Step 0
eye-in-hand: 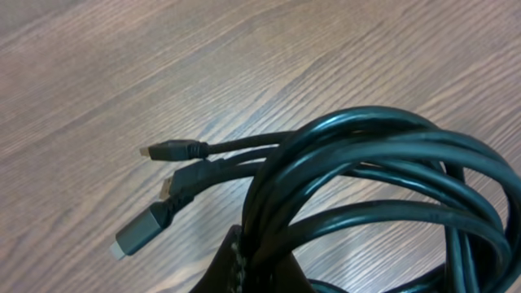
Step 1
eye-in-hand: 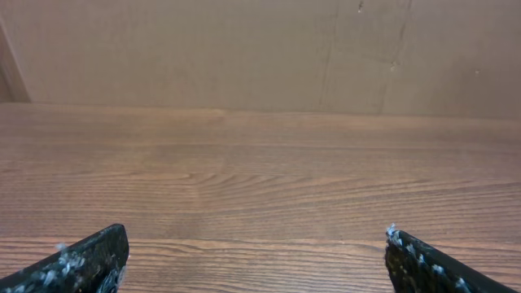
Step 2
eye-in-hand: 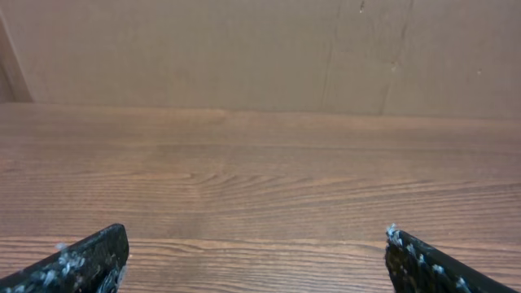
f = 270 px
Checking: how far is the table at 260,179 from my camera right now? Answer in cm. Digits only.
39.9
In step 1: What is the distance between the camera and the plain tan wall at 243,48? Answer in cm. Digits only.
55.9
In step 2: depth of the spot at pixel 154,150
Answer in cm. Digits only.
45.7
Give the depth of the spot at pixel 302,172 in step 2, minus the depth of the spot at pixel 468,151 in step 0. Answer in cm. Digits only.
34.2
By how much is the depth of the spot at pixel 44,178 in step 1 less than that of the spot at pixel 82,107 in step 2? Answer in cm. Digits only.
21.9
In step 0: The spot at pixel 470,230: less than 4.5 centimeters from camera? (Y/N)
N
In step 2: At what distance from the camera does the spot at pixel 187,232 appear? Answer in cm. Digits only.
30.8
